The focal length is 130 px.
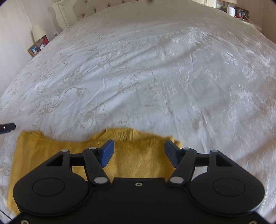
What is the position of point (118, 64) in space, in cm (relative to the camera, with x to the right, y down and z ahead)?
(-6.0, -13.7, 33.9)

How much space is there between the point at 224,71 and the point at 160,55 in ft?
0.578

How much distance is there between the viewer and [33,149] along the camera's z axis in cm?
21.8

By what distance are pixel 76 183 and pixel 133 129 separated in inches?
5.95

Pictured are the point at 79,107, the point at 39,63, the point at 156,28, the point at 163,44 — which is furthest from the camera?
the point at 39,63

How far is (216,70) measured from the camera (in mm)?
254

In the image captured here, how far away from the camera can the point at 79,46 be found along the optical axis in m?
0.566

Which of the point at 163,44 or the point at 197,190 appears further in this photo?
the point at 163,44

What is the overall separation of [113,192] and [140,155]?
13.1 cm

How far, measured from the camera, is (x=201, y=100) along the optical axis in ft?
0.703

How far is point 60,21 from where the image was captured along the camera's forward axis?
3.373ft

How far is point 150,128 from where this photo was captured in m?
0.202

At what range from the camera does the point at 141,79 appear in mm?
278

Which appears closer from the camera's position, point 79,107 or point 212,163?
point 212,163

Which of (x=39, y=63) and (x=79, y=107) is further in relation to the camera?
(x=39, y=63)

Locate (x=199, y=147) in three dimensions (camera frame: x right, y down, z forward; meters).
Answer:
(0.087, 0.050, 0.168)

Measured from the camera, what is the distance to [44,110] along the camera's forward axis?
0.945 ft

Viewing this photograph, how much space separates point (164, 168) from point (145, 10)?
1044 millimetres

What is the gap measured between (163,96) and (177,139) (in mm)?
90

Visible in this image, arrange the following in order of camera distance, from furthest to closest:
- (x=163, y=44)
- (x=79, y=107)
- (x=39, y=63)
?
(x=39, y=63)
(x=163, y=44)
(x=79, y=107)

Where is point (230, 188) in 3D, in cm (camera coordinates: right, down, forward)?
(4.3, 3.6, 4.2)

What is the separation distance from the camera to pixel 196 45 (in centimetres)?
34.5

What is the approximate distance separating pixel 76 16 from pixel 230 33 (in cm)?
148.9
